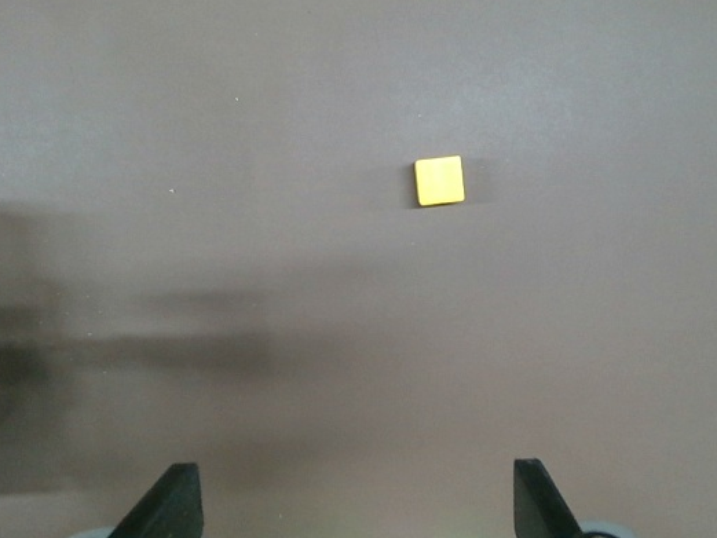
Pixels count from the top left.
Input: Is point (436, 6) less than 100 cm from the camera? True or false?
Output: True.
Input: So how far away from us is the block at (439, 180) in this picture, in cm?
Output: About 59.5 cm.
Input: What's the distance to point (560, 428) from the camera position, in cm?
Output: About 67.5 cm.
